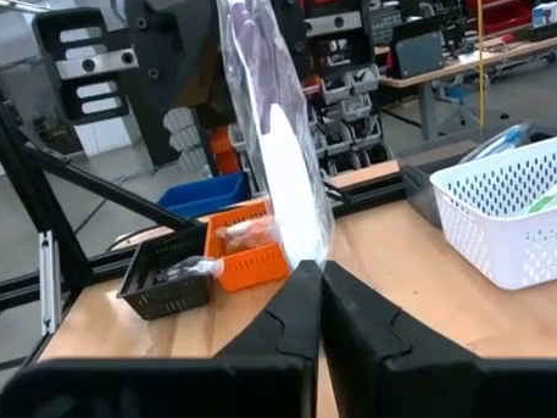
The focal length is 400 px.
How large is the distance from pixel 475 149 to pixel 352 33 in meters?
0.410

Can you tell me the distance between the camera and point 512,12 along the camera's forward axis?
11.168ft

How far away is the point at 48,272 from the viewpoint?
56.4 cm

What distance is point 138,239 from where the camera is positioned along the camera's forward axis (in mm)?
734

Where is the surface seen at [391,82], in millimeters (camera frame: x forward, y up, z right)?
(2062, 666, 595)

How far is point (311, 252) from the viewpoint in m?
0.105

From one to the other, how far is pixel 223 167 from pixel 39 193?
214.9 centimetres

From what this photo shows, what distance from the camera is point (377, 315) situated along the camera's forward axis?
72mm

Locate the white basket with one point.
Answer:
[544,207]

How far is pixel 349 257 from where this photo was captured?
0.510m

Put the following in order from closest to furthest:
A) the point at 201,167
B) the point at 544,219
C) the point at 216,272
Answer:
the point at 544,219 < the point at 216,272 < the point at 201,167

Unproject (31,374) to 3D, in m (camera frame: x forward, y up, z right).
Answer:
(0.034, -0.015, -0.022)

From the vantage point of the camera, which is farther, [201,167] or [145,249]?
[201,167]

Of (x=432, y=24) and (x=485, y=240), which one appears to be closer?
(x=485, y=240)

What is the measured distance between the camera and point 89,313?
0.554 meters

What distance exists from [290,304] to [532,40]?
2.605m

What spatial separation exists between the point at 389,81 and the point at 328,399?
2014mm

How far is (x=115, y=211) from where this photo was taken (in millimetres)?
3623
